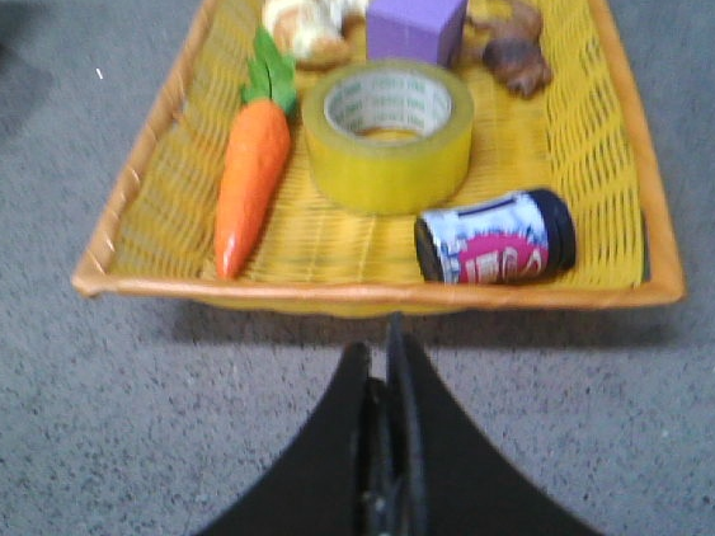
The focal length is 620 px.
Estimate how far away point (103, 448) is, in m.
0.313
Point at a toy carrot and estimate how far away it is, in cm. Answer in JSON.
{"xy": [258, 147], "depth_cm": 40.3}
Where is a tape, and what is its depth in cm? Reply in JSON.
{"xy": [417, 100], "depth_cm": 43.3}
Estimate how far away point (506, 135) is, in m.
0.447
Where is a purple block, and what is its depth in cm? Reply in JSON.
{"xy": [417, 14], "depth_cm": 44.9}
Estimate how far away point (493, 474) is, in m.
0.072
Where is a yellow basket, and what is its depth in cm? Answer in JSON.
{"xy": [577, 141], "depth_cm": 40.3}
